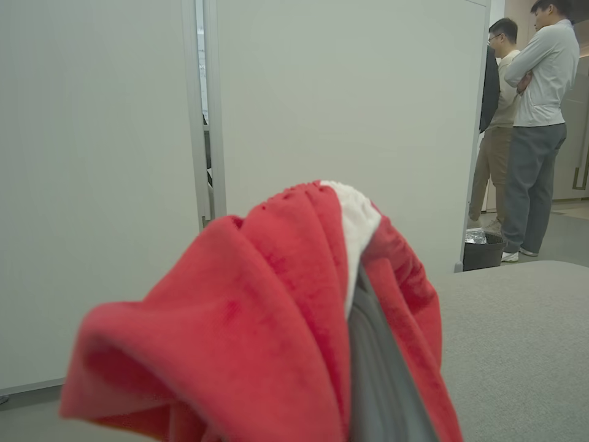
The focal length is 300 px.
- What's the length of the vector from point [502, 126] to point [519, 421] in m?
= 2.16
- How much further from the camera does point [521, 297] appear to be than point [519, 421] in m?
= 0.27
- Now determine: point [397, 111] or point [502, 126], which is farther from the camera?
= point [502, 126]
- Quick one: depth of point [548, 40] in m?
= 1.51
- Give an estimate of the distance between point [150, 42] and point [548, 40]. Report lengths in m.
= 2.01
